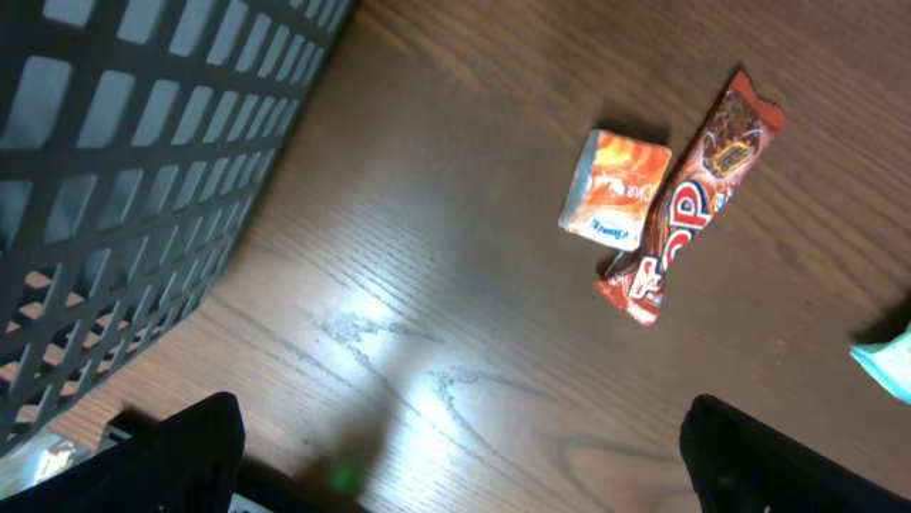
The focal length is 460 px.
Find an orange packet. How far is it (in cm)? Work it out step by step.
Position in the image: (621, 166)
Endpoints: (597, 241), (631, 138)
Span in the image = √((631 − 597)² + (241 − 138)²) = 108 px
Physical span ≈ 7.2 cm
Depth = focal length × physical span ÷ span in the image = 460 × 7.2 ÷ 108 = 30.7 cm
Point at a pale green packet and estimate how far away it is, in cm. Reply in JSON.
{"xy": [884, 358], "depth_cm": 34.4}
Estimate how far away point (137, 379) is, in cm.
40.8
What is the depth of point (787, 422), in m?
0.37
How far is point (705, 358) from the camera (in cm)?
36.7
